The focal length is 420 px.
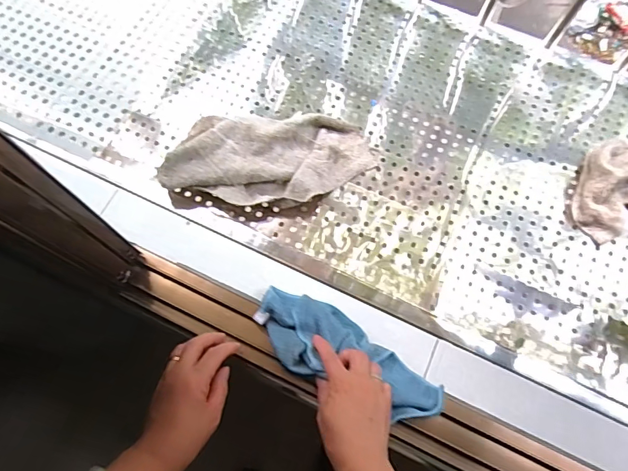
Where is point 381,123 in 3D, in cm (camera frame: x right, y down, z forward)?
(10.5, -17.5, 65.8)

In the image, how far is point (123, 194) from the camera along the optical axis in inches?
23.82

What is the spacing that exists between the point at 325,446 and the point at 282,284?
21.0 cm

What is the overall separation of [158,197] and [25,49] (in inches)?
14.55

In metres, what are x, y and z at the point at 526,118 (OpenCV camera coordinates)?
(0.334, -0.184, 0.667)

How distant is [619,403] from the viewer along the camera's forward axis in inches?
20.83

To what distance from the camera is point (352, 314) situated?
0.55m

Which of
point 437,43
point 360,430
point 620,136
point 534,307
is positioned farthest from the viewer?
point 437,43

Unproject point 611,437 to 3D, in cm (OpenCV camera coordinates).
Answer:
(36.3, 24.6, 52.2)

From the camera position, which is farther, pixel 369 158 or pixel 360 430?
pixel 369 158

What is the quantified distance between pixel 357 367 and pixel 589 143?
1.628 feet

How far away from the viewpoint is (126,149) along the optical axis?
642 mm

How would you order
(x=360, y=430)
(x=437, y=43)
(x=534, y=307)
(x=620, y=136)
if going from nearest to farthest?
1. (x=360, y=430)
2. (x=534, y=307)
3. (x=620, y=136)
4. (x=437, y=43)

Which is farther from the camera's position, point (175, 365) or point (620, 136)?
point (620, 136)

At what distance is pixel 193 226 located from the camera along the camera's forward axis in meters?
0.59

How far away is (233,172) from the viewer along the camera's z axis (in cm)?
58.1

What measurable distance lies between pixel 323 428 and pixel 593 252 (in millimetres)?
447

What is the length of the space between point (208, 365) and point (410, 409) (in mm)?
235

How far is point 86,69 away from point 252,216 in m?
0.38

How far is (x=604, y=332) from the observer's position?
1.825ft

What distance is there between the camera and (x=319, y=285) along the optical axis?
1.861ft

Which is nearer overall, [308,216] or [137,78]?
[308,216]

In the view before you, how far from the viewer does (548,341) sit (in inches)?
21.88
